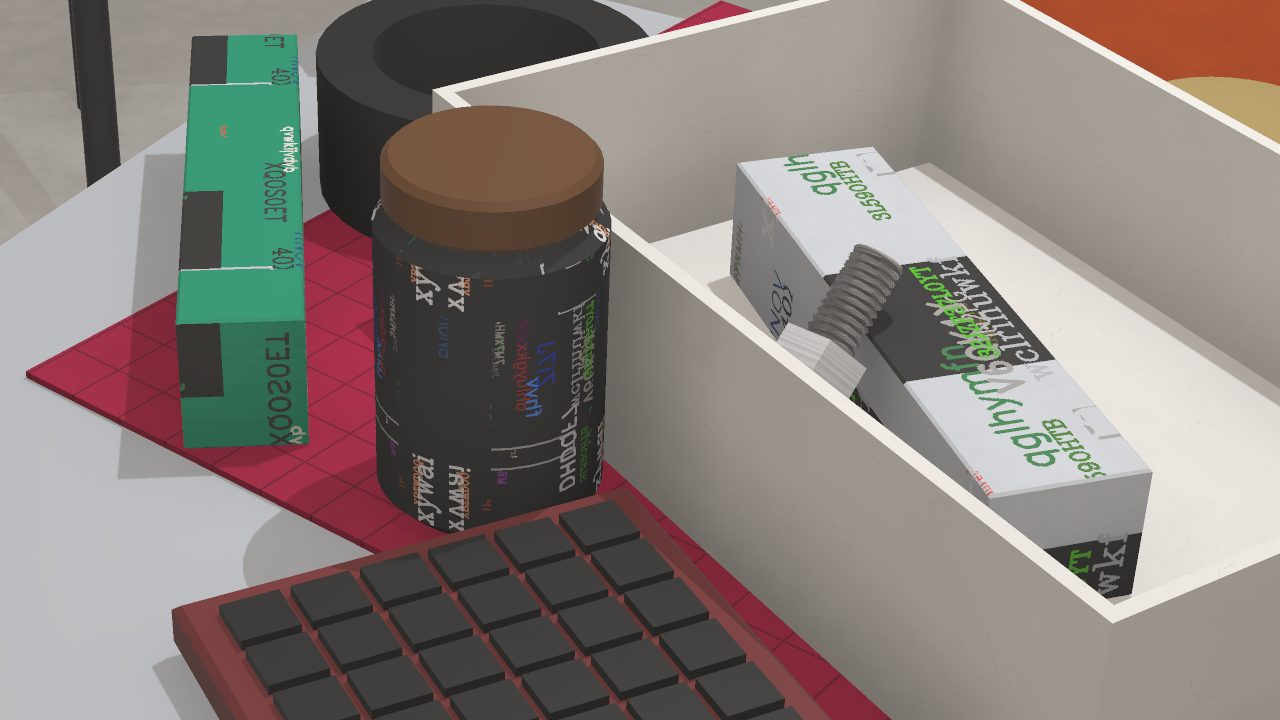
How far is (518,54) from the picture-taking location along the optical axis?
0.893m

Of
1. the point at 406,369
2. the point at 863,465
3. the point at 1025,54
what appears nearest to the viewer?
the point at 863,465

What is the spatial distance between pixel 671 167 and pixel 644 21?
18.5 cm

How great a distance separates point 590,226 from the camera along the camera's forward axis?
0.667m

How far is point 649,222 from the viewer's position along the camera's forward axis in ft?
2.733

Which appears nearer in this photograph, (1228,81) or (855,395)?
(855,395)

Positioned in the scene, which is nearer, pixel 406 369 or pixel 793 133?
pixel 406 369

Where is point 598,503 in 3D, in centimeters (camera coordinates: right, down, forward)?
(-1.1, 3.8, 68.7)

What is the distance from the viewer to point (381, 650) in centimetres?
63.0

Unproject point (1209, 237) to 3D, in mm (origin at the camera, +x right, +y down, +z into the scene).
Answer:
(174, -37, 784)

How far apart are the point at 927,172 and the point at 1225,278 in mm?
137

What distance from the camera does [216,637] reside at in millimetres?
637

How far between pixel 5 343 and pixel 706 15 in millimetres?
335

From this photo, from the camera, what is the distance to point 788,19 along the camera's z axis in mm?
825

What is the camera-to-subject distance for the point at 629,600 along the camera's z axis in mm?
652

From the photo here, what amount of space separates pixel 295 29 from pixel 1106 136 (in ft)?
6.161

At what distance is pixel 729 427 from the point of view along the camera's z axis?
671mm

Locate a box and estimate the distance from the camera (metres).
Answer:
[242, 247], 0.745 metres
